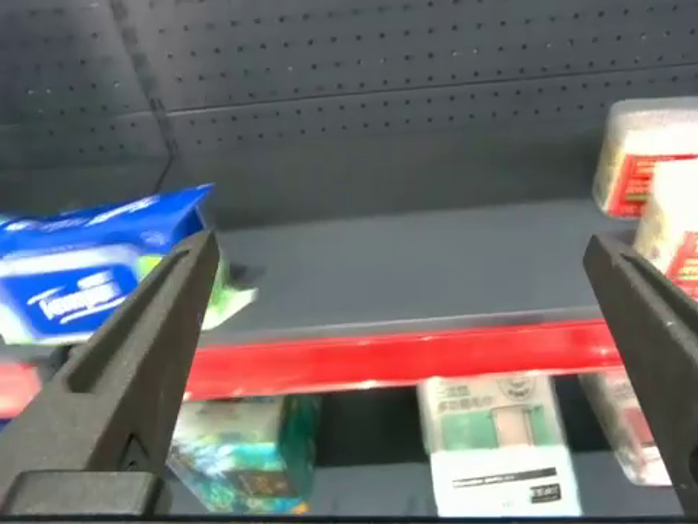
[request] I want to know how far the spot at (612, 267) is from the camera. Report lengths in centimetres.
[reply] I'd estimate 11.4 cm.
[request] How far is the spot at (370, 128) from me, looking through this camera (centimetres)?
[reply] Around 57.3 cm.
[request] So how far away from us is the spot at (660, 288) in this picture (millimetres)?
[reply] Approximately 103 mm.
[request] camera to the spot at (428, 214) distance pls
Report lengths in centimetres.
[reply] Roughly 44.6 cm.
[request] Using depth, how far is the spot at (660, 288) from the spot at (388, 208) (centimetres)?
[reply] 36.4 cm
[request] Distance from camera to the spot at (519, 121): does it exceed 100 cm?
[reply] No.
